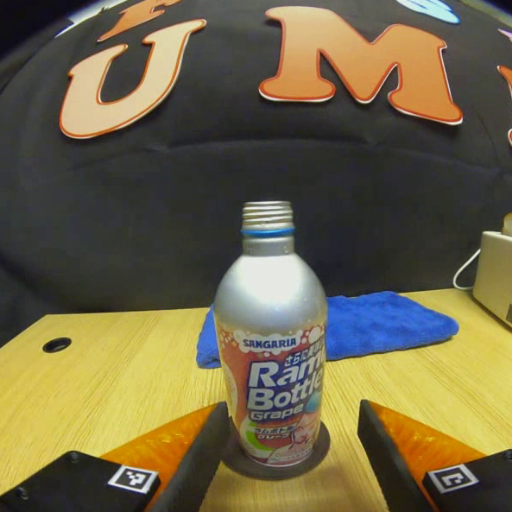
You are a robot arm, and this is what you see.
Is the bottle too wide to fit between gripper fingers opened all the way to 2 centimetres?
a: Yes b: No
=> a
in the photo, does the bottle have to go down or up to get to the dark round coaster at (x=239, y=463)?
a: up b: down
=> b
